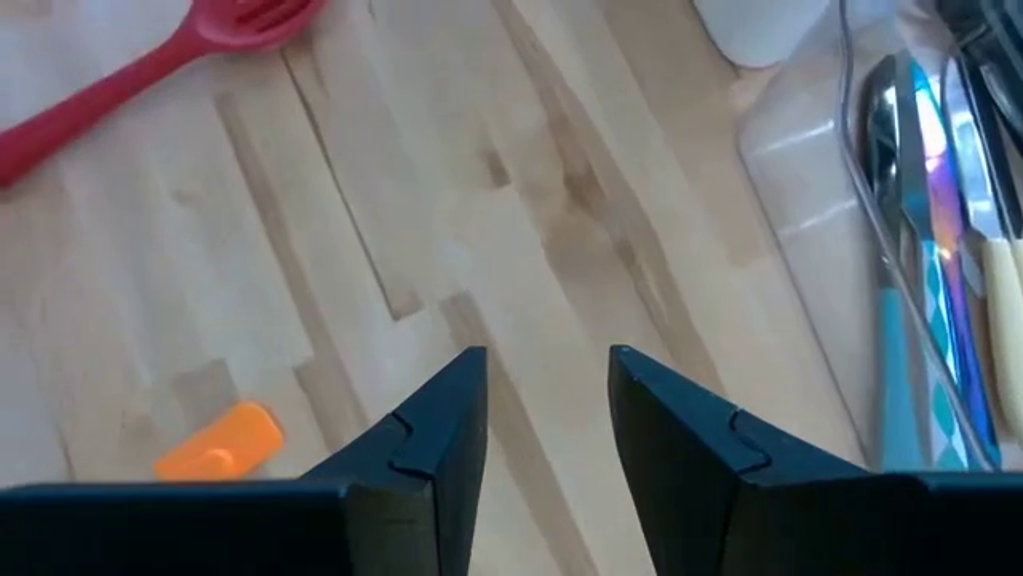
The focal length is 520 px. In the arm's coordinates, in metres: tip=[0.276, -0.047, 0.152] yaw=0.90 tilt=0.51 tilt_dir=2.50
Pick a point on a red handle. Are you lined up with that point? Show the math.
Red handle: at (48, 130)
Spot straight below the gripper: (535, 365)
Gap right in the image ≈ -0.250 m
Gap up in the image ≈ 0.120 m
Image right, in the arm's axes = (cos(yaw), sin(yaw)) = (cos(0.90), sin(0.90)) = (0.622, 0.783)
Image up, in the arm's axes = (-sin(yaw), cos(yaw)) = (-0.783, 0.622)
Move = gap right · image right + gap up · image up = -0.250 · (0.622, 0.783) + 0.120 · (-0.783, 0.622) = (-0.249, -0.121) m
New position = tip + move = (0.276, -0.047) + (-0.249, -0.121) = (0.027, -0.168) m
Distance to move = √((-0.249)² + (-0.121)²) = 0.277 m
Lined up (within 0.02 m)? 0.277 ≥ 0.02, so no
